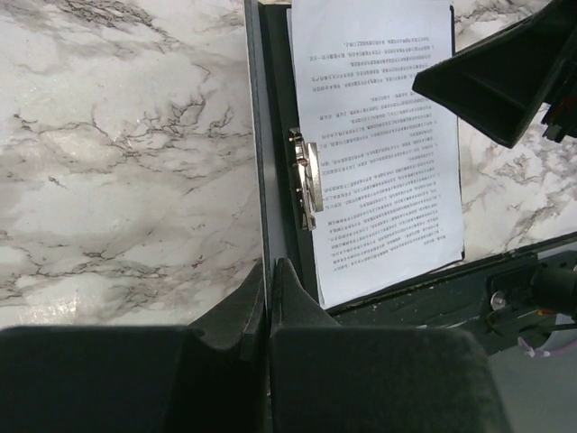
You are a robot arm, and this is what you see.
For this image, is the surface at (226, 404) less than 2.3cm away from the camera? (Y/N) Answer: N.
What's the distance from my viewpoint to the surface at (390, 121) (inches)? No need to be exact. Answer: About 15in.
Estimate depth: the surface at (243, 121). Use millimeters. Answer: About 341mm.
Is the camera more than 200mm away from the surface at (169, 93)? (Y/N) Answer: Y.
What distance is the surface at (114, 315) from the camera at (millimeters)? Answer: About 311mm.
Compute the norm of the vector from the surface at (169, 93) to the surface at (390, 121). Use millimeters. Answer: About 225mm.
